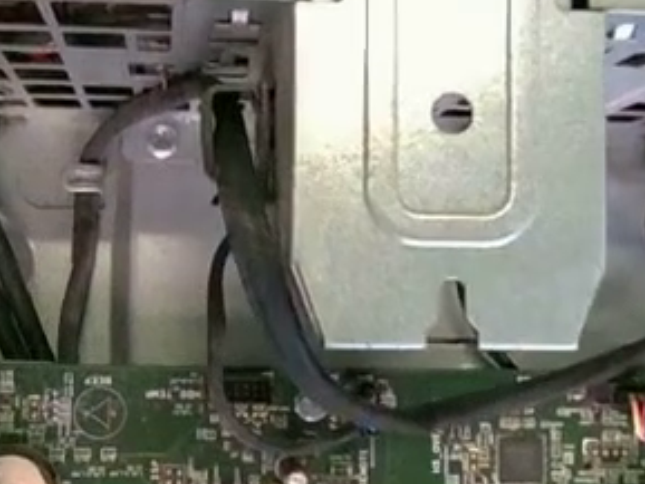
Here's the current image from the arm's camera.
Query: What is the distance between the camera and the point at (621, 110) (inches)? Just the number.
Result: 8.7
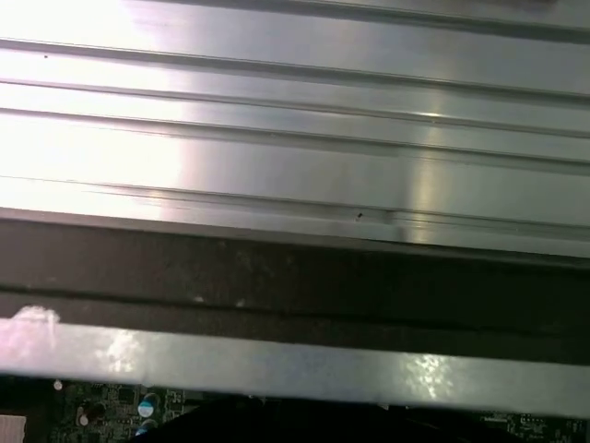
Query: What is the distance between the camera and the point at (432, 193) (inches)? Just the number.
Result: 8.7
